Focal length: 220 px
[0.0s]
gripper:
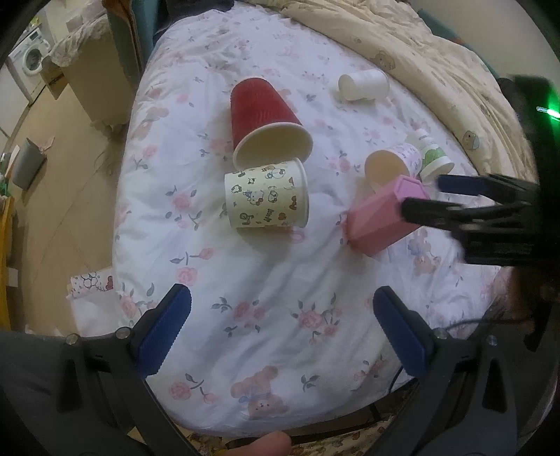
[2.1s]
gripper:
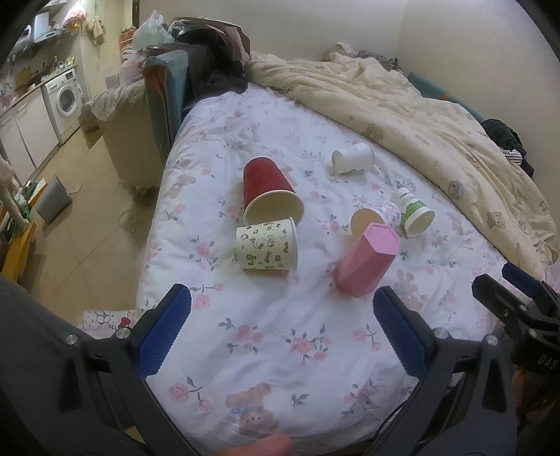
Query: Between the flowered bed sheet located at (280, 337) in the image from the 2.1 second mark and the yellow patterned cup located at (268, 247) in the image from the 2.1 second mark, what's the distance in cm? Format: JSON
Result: {"estimate_cm": 10.7}
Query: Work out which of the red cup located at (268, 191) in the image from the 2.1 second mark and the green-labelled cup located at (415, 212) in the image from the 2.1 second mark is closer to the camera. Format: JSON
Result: {"estimate": "red cup"}
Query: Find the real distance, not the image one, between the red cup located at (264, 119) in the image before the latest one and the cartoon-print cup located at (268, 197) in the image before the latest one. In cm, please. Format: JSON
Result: {"estimate_cm": 7.6}
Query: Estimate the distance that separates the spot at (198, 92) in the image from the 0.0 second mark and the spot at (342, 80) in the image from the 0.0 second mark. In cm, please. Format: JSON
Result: {"estimate_cm": 24.9}
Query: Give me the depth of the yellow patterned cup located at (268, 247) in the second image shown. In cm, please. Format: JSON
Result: {"estimate_cm": 24.7}
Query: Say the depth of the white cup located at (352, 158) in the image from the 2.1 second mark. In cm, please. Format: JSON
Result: {"estimate_cm": 42.8}
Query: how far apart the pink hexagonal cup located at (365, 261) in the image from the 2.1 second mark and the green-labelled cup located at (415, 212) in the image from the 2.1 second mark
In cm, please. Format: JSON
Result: {"estimate_cm": 18.2}
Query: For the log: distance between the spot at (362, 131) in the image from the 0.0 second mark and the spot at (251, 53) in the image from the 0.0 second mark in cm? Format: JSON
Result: {"estimate_cm": 27.2}
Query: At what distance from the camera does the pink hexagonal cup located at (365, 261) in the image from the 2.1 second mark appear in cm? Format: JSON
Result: {"estimate_cm": 23.7}
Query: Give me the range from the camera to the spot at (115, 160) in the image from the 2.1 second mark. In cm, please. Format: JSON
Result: {"estimate_cm": 71.2}
